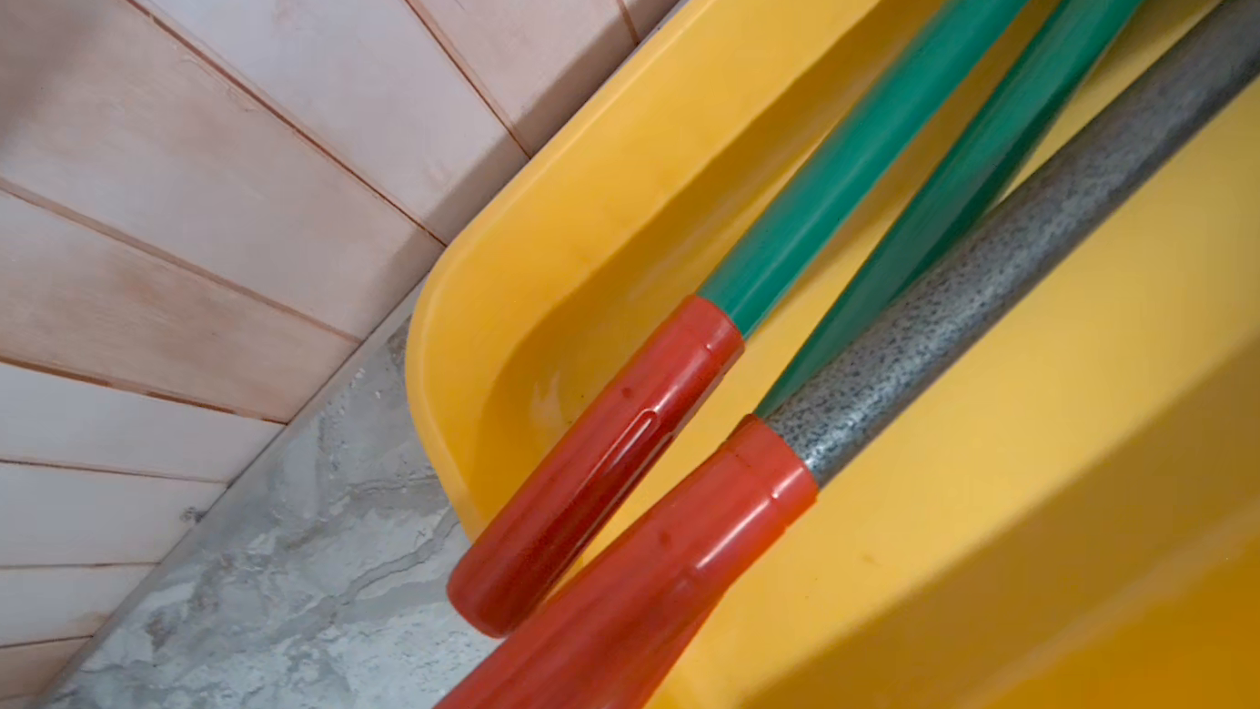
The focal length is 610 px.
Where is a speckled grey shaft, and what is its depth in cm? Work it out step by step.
Pixel: (845, 404)
Opposite edges: (1069, 142), (1124, 201)
Size in pixels = sqrt((1124 - 1069)^2 + (201 - 142)^2) = 81 px
Physical size ≈ 2.0 cm
Distance = focal length * physical size / size in pixels = 610 * 2.0 / 81 = 15.1 cm
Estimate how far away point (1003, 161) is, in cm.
18.9
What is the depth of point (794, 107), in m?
0.243
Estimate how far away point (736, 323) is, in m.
0.185
